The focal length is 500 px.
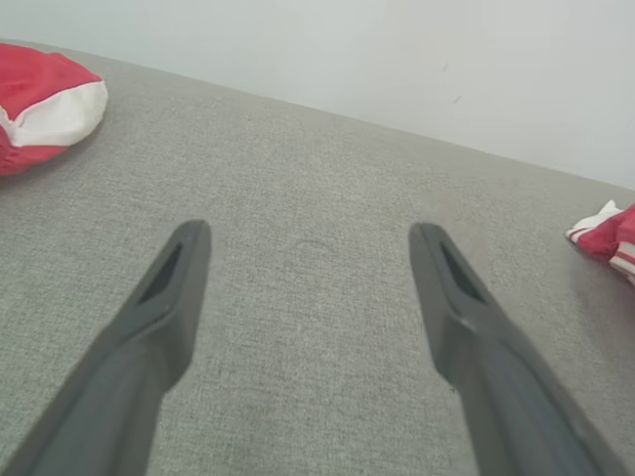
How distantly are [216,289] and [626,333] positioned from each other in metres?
0.24

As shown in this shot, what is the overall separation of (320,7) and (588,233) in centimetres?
41.9

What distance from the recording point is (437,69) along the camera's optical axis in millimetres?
654

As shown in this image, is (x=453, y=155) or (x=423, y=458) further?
(x=453, y=155)

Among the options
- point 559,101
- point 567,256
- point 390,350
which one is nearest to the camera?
point 390,350

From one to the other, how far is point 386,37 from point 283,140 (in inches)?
12.73

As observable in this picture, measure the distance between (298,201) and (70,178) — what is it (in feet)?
0.45

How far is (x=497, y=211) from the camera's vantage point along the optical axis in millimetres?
384

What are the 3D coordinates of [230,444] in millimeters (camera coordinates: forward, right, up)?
(194, -34, -81)

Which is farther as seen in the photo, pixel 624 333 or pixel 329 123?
pixel 329 123

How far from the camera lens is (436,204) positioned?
1.191 feet

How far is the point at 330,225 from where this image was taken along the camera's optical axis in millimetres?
307

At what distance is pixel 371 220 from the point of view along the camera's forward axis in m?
0.32

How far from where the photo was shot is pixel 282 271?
26.5cm

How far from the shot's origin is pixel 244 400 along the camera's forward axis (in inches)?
8.17

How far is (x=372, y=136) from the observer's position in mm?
449

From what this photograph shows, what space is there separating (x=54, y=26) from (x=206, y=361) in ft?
1.92

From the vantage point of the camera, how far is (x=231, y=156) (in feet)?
1.13

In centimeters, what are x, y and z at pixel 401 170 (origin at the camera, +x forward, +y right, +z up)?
(39.7, 6.7, 5.4)

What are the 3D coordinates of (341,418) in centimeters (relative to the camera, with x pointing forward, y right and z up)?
(21.4, 1.0, -7.7)

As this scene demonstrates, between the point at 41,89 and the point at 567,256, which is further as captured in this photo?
the point at 567,256

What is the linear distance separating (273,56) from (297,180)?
36.0 centimetres

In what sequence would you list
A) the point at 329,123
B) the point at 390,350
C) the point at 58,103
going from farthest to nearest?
1. the point at 329,123
2. the point at 58,103
3. the point at 390,350
